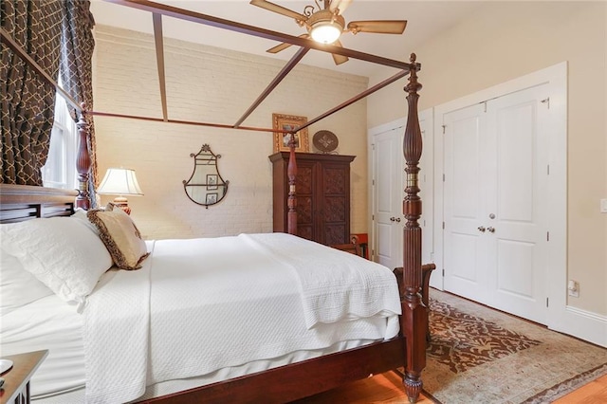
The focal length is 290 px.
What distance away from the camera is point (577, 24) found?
2477mm

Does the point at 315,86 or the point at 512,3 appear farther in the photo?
the point at 315,86

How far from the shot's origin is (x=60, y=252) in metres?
1.16

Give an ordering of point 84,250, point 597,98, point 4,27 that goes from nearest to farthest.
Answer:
1. point 84,250
2. point 4,27
3. point 597,98

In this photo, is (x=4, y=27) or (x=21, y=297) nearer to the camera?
(x=21, y=297)

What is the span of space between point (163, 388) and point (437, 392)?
153cm

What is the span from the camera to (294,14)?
233 centimetres

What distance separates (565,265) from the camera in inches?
99.3

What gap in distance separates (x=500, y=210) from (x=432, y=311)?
4.25 feet

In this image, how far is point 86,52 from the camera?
9.28 feet

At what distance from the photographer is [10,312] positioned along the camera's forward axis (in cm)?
104

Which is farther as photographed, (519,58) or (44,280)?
(519,58)

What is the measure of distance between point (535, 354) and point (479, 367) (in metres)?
0.56

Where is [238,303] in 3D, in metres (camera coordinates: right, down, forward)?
(-0.29, 0.44, 1.27)

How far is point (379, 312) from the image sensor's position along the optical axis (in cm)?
155

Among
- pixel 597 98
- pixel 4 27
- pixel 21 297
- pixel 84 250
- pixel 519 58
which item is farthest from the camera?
pixel 519 58

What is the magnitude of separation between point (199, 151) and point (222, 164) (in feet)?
1.13

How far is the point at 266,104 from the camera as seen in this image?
14.3ft

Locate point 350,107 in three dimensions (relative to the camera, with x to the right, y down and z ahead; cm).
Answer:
(80, -161, 493)

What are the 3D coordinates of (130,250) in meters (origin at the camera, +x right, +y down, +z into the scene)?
(-0.97, 0.27, 1.61)

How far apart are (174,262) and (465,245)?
318 centimetres

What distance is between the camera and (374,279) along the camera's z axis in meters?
1.55

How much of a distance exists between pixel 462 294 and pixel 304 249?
245 centimetres
